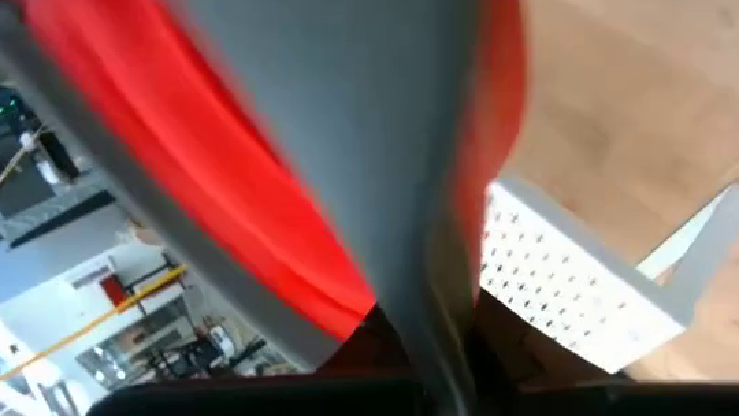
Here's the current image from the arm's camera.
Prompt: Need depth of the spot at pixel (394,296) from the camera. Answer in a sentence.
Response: I'd estimate 0.076 meters.

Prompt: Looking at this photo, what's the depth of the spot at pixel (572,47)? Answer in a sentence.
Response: That's 0.302 meters.

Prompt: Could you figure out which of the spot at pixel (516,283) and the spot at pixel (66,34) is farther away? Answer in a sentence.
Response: The spot at pixel (516,283) is deeper.

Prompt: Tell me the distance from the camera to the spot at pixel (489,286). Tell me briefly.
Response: Somewhere near 0.275 meters.

